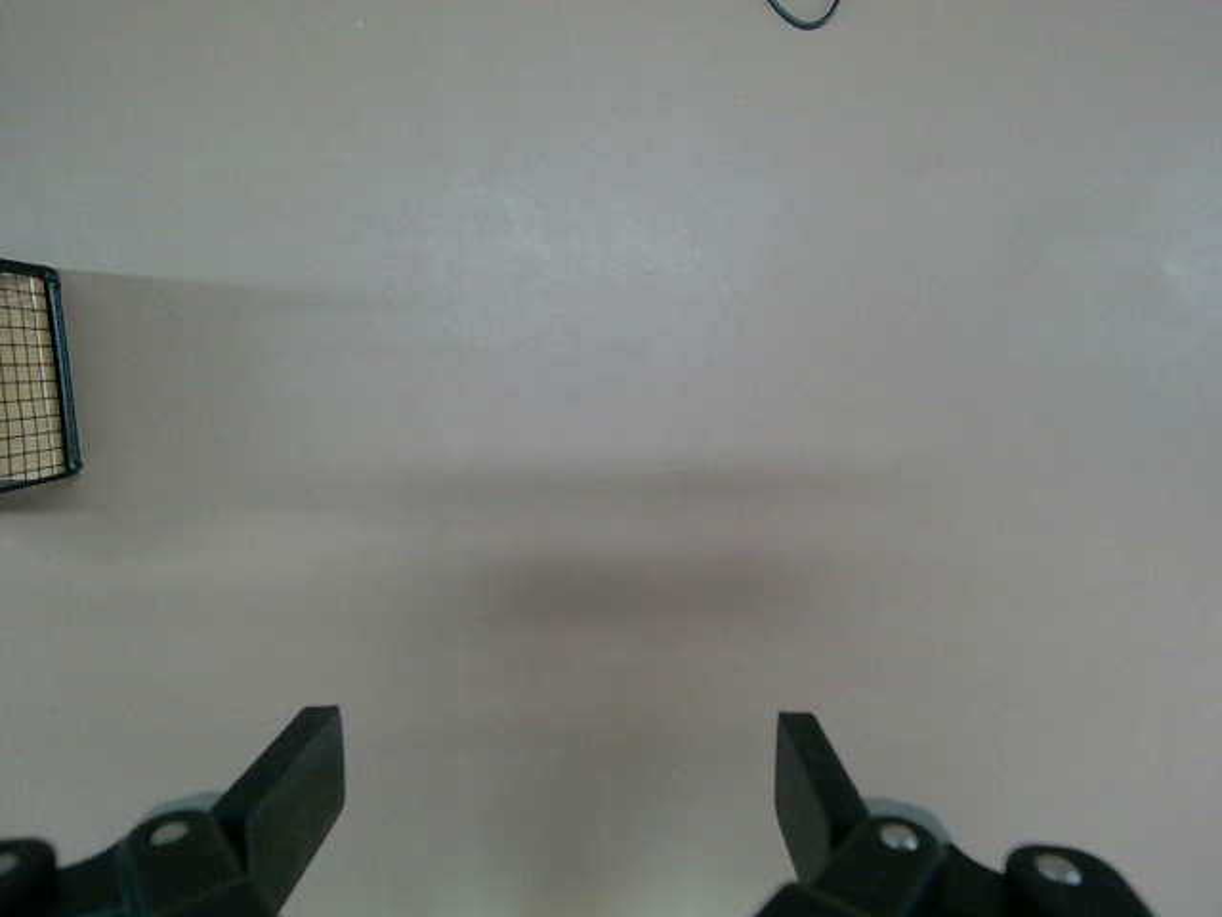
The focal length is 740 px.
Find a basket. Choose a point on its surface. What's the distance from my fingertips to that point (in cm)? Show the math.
Where the fingertips would meet: at (567, 730), depth: about 16.4 cm
Basket: at (33, 379), depth: about 54.2 cm
Forward = object depth - fingertip depth = 54.2 - 16.4 = 37.8 cm
Right of the fingertips: about -42.1 cm
Down from the fingertips: about -12.1 cm
Total distance = sqrt(forward^2 + right^2 + down^2) = sqrt(37.8^2 + (-42.1)^2 + (-12.1)^2) = 57.9 cm
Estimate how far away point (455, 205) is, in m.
0.553
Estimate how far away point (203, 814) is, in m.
0.116
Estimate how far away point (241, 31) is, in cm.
53.2
